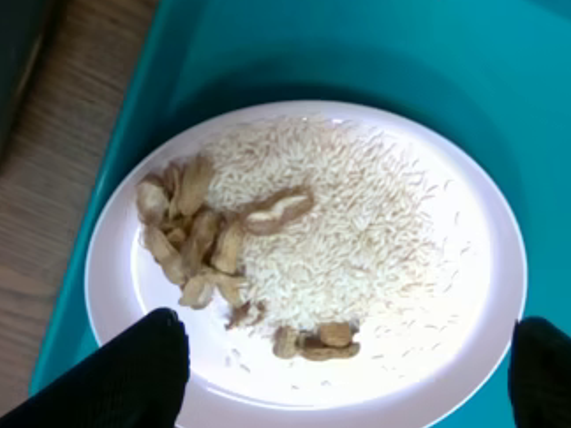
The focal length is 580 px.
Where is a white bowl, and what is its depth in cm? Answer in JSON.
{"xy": [265, 402], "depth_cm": 28.3}
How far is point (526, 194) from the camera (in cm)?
25.1
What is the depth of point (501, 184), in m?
0.25
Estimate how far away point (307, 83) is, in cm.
22.4
